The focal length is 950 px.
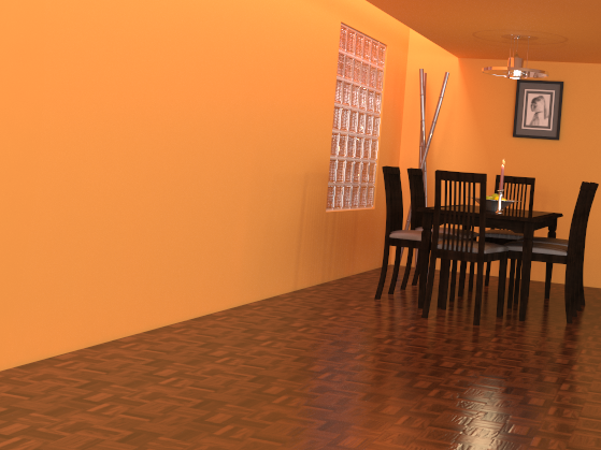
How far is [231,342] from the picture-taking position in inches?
162

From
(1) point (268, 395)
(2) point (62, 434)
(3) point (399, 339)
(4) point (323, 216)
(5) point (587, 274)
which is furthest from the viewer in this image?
(5) point (587, 274)

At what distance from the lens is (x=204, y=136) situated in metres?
4.54

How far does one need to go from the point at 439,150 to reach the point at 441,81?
0.57m

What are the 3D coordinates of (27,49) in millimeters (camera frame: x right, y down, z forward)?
(-928, -598, 3274)

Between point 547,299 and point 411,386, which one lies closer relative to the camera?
point 411,386

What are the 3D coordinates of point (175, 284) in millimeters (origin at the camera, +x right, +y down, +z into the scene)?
(-567, 267, 4429)

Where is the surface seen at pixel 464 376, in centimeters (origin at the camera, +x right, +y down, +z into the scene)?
(65, 59, 375)

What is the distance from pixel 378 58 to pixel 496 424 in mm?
4388

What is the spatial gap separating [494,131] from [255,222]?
297cm

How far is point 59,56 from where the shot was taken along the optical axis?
3.44 meters

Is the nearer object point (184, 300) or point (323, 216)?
point (184, 300)

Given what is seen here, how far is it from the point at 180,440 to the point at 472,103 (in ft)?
17.5

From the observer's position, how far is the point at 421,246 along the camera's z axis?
5.45m

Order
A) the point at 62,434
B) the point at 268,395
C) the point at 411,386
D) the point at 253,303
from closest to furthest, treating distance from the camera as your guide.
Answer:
the point at 62,434, the point at 268,395, the point at 411,386, the point at 253,303

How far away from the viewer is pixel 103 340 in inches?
154

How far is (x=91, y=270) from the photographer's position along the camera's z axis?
3.79 m

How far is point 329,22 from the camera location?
19.5 ft

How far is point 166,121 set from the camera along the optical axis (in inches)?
165

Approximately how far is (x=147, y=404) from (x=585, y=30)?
380 centimetres

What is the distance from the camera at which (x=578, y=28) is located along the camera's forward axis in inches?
219

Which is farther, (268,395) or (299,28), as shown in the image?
(299,28)

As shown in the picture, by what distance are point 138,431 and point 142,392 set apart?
433 mm
